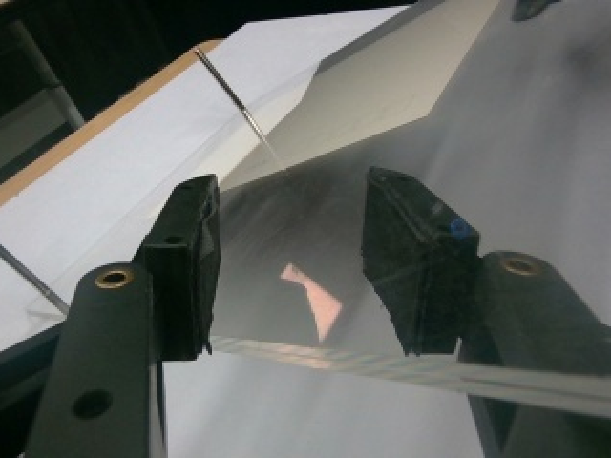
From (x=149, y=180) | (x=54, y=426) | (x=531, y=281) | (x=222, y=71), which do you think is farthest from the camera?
(x=222, y=71)

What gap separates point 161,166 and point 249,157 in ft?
0.274

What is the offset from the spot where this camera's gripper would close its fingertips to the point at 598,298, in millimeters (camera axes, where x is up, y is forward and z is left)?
(-33, 69, -122)

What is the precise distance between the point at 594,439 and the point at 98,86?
2.629m

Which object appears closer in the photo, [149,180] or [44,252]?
[44,252]

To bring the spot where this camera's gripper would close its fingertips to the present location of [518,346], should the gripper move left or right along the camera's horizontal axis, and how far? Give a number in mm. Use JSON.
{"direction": "right", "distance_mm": 35}

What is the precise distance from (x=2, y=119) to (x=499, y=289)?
1906 mm

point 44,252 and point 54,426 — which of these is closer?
point 54,426

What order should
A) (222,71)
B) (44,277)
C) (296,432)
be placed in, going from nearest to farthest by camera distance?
(296,432) < (44,277) < (222,71)

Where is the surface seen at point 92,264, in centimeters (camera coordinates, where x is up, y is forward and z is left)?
(-2.3, 26.0, 14.0)

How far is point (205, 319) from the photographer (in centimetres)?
9.2

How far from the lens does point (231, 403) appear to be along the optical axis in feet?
0.568

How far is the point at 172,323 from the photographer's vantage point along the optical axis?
0.085 m

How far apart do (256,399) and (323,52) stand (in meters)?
0.386

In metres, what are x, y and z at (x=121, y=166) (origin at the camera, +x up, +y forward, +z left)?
(0.056, 0.359, 0.166)

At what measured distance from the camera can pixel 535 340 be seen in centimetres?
6.2

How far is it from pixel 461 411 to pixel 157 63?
2827 millimetres

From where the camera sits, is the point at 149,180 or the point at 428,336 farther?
the point at 149,180

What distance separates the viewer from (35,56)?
1484 millimetres

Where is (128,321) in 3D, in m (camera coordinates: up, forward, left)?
(-0.015, 0.065, 0.029)

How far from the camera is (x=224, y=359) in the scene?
19.0 centimetres

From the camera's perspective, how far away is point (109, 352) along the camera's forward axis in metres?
0.059

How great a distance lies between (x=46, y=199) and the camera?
343 mm

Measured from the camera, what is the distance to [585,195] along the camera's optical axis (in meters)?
0.218

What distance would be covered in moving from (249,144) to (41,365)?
27.6cm

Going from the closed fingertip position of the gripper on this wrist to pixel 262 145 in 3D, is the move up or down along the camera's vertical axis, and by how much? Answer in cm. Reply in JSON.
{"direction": "up", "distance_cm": 6.0}

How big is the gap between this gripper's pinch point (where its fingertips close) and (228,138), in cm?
25.7
